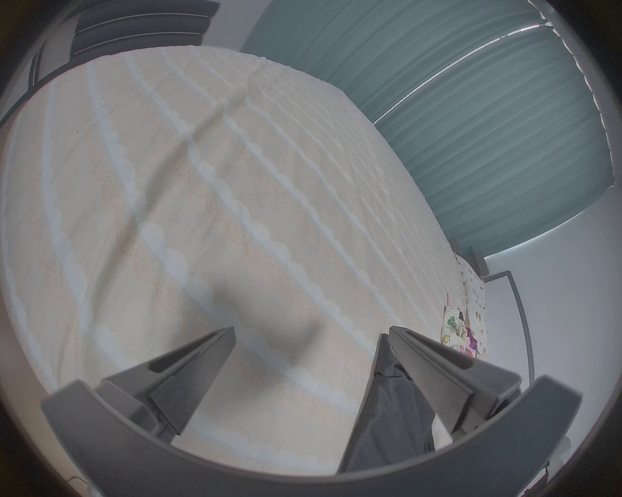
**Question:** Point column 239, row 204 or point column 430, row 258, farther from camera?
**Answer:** point column 430, row 258

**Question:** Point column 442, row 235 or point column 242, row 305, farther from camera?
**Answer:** point column 442, row 235

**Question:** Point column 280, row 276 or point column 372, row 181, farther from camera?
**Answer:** point column 372, row 181

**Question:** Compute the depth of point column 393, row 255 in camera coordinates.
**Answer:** 319 mm

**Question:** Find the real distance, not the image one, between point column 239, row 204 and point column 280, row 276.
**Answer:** 79 mm

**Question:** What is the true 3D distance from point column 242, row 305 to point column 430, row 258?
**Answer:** 626 mm

